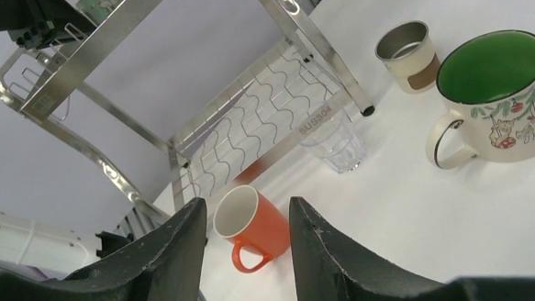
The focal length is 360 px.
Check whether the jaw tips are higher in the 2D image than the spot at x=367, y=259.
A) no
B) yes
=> B) yes
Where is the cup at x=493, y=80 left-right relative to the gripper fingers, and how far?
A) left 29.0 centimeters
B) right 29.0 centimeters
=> B) right 29.0 centimeters
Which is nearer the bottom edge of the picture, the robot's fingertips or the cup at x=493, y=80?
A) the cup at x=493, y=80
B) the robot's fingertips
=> B) the robot's fingertips
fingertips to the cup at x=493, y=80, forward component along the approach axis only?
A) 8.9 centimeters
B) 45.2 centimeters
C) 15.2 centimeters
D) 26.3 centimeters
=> D) 26.3 centimeters
